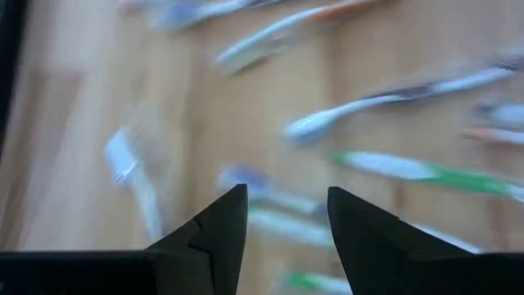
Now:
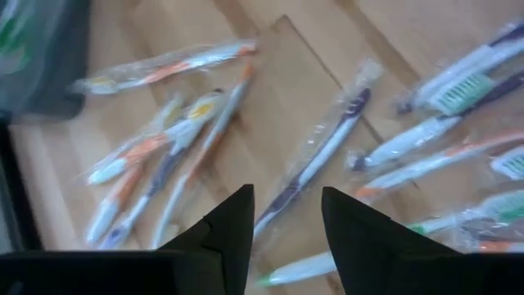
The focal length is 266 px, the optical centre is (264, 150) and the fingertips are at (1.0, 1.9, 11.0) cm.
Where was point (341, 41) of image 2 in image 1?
out of view
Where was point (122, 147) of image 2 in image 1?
out of view
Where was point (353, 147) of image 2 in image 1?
[498, 92]
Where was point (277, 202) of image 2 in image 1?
[399, 92]
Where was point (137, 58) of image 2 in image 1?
out of view
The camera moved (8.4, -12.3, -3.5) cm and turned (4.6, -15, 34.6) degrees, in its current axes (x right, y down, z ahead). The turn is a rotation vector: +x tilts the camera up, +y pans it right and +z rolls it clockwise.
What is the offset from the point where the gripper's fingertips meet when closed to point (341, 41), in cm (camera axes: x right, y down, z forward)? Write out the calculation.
Same point in image 1: out of view, so can't triangulate
Depth ≈ 19.6 cm
Right of the camera = (x − centre x) × depth / focal length = (341 − 264) × 19.6 / 266 = 5.7 cm
Down from the camera = (y − centre y) × depth / focal length = (41 − 150) × 19.6 / 266 = -8.0 cm
From the fingertips = (right, down, depth) − fingertips = (5.7, -8.0, 19.6) − (1.0, 1.9, 11.0) = (4.7, -9.9, 8.6) cm
Would the fingertips close on that exact spot? no
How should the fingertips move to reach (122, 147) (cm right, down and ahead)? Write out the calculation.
Same point in image 1: out of view, so can't triangulate
Depth ≈ 24.5 cm
Right of the camera = (x − centre x) × depth / focal length = (122 − 264) × 24.5 / 266 = -13.1 cm
Down from the camera = (y − centre y) × depth / focal length = (147 − 150) × 24.5 / 266 = -0.3 cm
From the fingertips = (right, down, depth) − fingertips = (-13.1, -0.3, 24.5) − (1.0, 1.9, 11.0) = (-14.1, -2.2, 13.5) cm
Would the fingertips close on that exact spot? no
